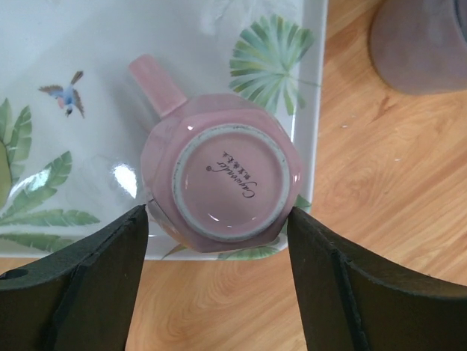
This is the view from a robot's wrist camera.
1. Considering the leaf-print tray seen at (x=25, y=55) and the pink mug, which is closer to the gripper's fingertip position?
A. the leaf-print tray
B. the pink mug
B. the pink mug
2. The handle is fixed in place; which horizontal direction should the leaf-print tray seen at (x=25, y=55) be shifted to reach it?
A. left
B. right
B. right
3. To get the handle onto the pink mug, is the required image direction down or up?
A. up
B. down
B. down
